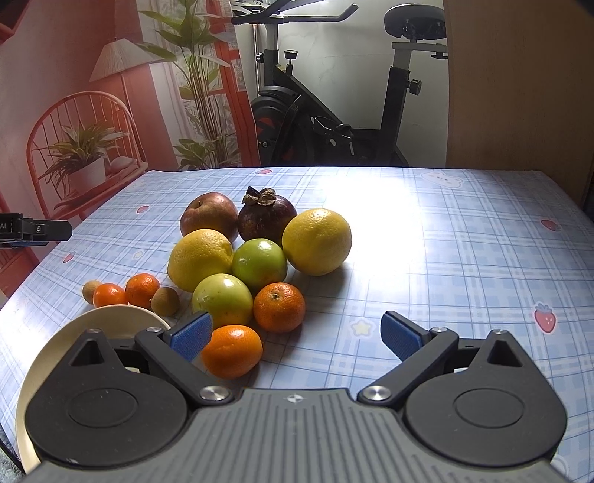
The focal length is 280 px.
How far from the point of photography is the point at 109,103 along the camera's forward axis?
66.7 cm

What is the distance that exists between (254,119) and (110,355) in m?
1.204

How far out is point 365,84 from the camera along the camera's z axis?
1.054m

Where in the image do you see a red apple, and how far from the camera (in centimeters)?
(209,217), 25.9 centimeters

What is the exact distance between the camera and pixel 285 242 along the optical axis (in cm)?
22.8

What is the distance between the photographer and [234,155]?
1117 mm

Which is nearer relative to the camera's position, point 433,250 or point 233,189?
point 433,250

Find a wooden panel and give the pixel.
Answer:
(520, 86)

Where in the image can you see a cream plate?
(74, 334)

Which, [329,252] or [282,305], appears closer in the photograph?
[282,305]

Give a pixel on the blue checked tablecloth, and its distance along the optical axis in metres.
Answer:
[464,260], 0.225 metres

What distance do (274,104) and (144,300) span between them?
3.600 feet

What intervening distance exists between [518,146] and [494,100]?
0.306 feet

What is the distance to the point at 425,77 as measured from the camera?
0.862 meters

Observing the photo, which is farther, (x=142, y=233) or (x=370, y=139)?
(x=370, y=139)

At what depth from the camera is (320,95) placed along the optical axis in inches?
48.27

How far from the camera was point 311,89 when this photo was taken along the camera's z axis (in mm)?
1237

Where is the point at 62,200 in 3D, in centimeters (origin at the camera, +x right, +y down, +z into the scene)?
(-76.5, -15.3, 66.2)

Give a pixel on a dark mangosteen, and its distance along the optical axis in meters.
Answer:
(266, 219), 0.252 meters

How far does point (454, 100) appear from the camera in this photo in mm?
402

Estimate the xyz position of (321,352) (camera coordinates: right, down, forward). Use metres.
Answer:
(0.018, 0.074, 0.184)

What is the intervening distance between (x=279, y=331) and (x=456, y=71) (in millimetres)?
511
